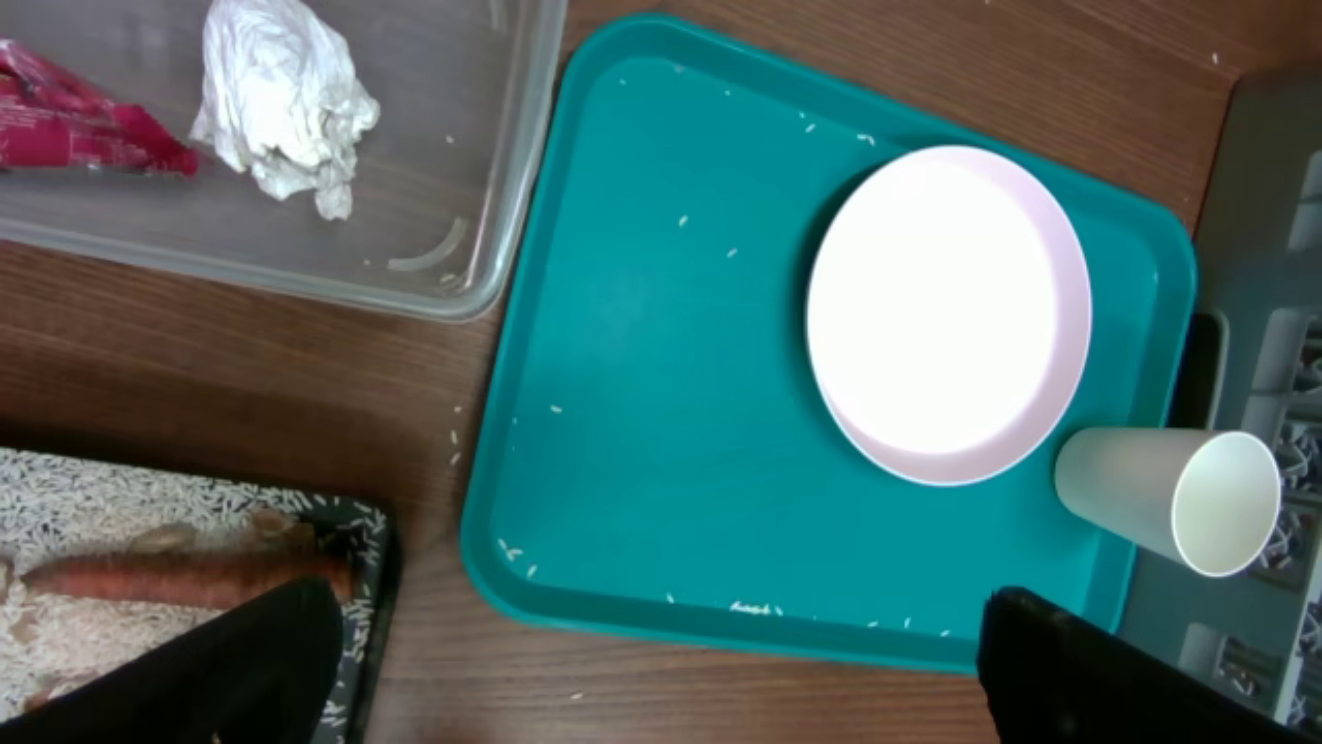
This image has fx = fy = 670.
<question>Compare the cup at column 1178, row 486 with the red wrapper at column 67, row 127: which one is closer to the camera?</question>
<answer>the red wrapper</answer>
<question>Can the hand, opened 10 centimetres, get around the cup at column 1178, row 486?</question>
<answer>yep</answer>
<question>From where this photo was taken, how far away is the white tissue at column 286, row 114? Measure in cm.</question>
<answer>25.7 centimetres</answer>
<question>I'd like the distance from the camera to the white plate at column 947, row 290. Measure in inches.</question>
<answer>15.1 inches</answer>
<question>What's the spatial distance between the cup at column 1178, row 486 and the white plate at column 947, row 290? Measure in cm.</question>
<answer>15.1 centimetres</answer>
